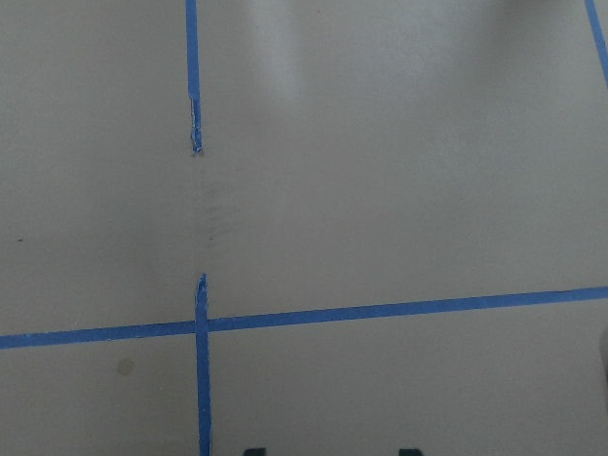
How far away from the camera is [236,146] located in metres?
0.400

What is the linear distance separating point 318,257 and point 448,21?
268 mm

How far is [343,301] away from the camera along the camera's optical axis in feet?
1.229

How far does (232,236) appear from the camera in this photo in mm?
382

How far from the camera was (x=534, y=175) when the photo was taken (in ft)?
1.348

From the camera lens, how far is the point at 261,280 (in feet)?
1.229

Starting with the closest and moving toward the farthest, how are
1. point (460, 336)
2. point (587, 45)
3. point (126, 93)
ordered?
1. point (460, 336)
2. point (126, 93)
3. point (587, 45)

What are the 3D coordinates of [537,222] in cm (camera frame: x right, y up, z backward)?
(20.6, 0.5, -40.1)

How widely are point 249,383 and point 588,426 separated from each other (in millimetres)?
274

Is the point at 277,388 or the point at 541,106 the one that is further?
the point at 541,106

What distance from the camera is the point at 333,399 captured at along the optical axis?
357 mm

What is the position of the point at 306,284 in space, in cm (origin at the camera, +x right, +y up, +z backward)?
(0.2, -4.7, -37.6)

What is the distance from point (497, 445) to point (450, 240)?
6.58 inches

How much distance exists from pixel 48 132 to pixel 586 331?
490mm

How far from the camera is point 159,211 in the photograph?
0.382m

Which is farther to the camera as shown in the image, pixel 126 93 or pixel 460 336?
pixel 126 93

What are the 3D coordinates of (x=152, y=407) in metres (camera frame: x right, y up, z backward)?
(-0.116, -0.138, -0.347)

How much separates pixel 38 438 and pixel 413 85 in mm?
429

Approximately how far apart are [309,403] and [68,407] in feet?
0.604

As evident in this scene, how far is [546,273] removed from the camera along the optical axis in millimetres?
390

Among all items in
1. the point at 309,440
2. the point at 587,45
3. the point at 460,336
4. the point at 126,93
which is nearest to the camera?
the point at 309,440

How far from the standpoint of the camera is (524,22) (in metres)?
0.448

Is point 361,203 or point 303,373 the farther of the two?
point 361,203
